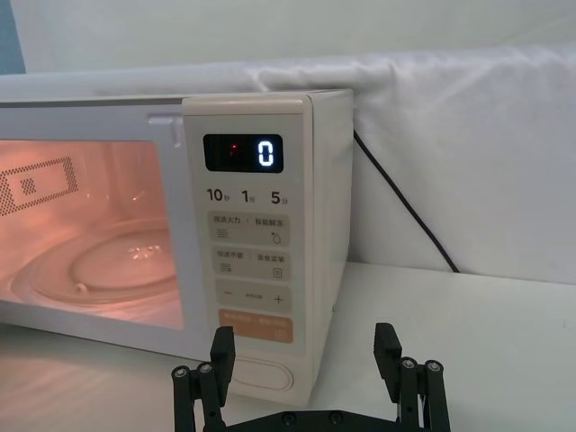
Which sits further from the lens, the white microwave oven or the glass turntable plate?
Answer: the white microwave oven
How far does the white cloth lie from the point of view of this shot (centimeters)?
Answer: 44.2 cm
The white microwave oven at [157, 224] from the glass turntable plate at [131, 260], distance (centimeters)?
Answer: 13.0 cm
